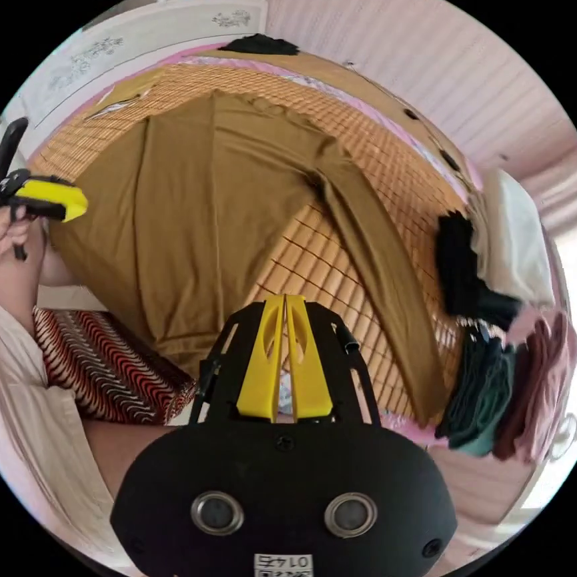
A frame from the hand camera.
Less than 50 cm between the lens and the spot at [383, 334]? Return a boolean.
true
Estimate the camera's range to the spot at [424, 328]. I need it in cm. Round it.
Maybe 28 cm.
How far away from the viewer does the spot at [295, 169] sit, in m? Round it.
Depth: 0.29 m.
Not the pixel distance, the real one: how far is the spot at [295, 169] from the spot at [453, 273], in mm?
That's roughly 371 mm.
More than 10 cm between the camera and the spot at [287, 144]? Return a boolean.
true
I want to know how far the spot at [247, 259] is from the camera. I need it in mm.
229 mm or so.
